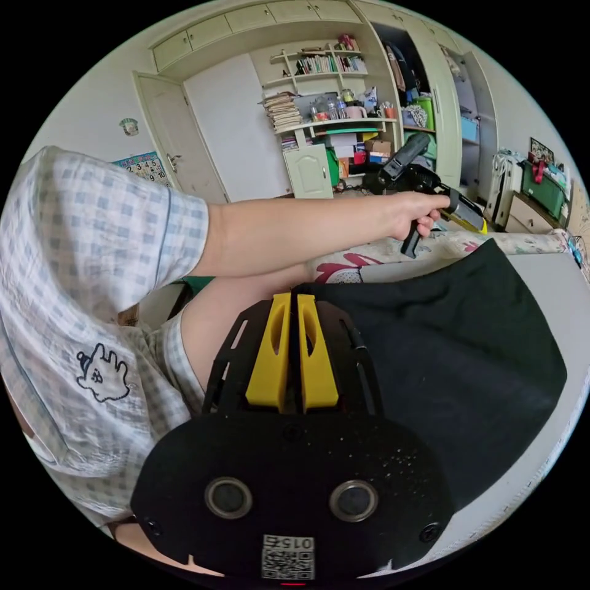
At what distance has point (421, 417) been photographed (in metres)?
0.173

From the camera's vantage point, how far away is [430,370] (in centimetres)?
21.2

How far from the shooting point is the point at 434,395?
0.603 ft

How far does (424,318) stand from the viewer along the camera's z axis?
0.881 feet

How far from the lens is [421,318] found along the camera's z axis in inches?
10.64
